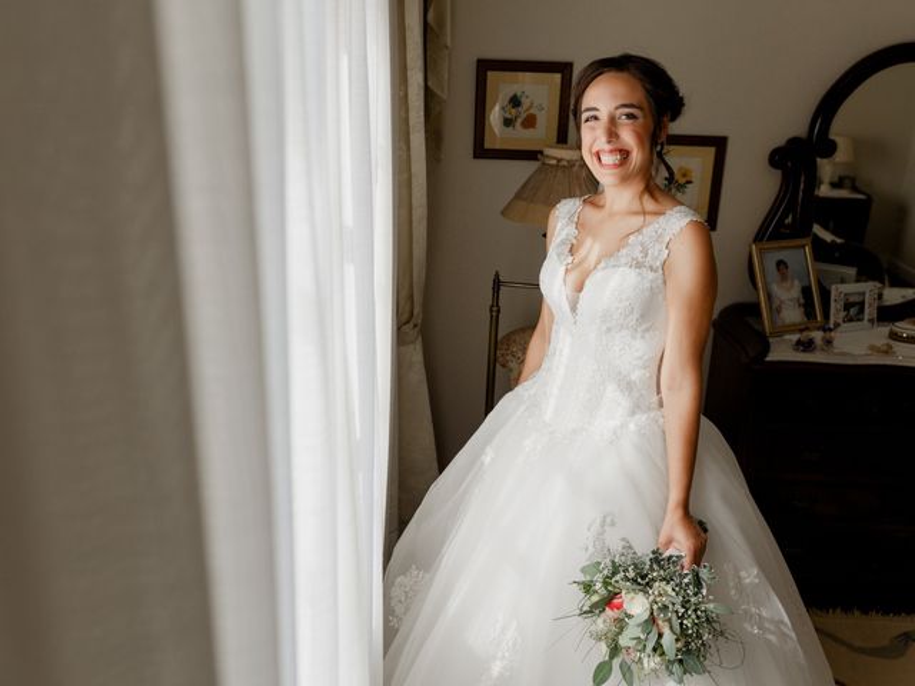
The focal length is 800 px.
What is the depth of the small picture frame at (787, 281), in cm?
284.8
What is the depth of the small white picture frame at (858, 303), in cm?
285.4
